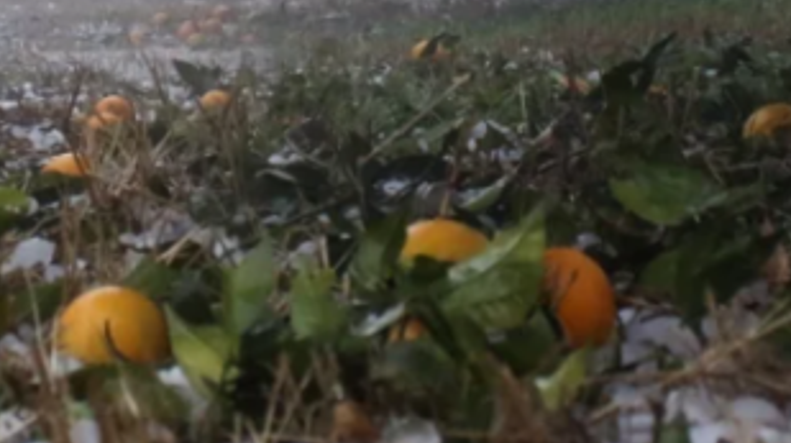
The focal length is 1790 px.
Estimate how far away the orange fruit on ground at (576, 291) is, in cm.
128.8
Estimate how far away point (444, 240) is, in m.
1.419
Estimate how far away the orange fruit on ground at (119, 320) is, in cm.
131.1
